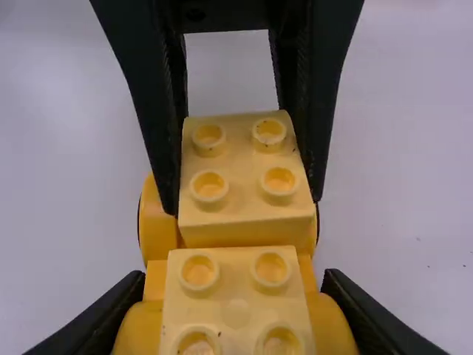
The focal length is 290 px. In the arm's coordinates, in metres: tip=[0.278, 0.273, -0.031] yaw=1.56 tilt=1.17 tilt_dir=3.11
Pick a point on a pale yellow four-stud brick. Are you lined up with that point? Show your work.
Pale yellow four-stud brick: at (245, 163)
Where the gripper would land if lowered vertically: (239, 287)
Offset right in the image ≈ 0.000 m
Offset up in the image ≈ 0.017 m
Image right, in the arm's axes = (cos(yaw), sin(yaw)) = (cos(1.56), sin(1.56)) = (0.011, 1.000)
Image up, in the arm's axes = (-sin(yaw), cos(yaw)) = (-1.000, 0.011)
Move = offset right × image right + offset up × image up = 0.000 × (0.011, 1.000) + 0.017 × (-1.000, 0.011) = (-0.017, 0.000) m
New position = tip + move = (0.278, 0.273) + (-0.017, 0.000) = (0.261, 0.273) m
Distance to move = √((-0.017)² + 0.000²) = 0.017 m
Lined up (within 0.02 m)? 0.017 < 0.02, so yes
